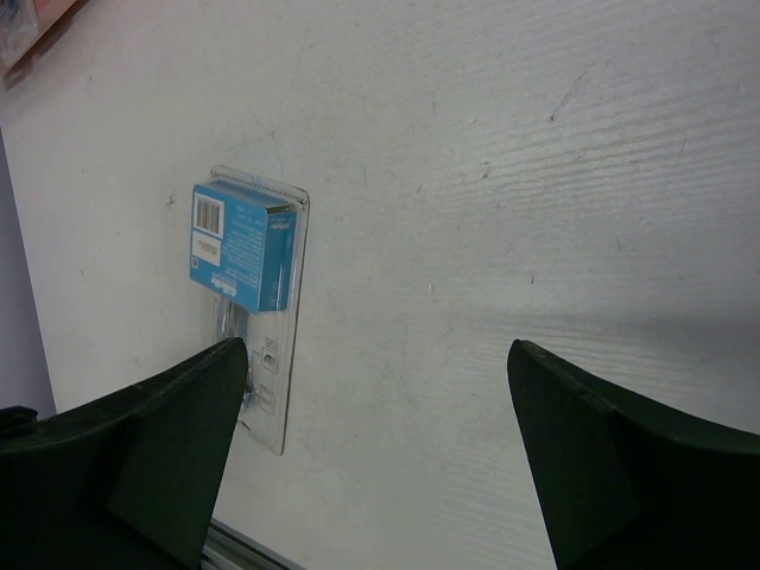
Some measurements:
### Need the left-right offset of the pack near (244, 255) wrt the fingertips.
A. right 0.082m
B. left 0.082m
B

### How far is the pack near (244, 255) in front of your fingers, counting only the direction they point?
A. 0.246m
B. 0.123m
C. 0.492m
B

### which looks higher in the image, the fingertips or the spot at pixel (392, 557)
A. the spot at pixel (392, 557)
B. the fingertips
B

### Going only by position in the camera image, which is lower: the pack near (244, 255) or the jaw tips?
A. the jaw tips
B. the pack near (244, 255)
A

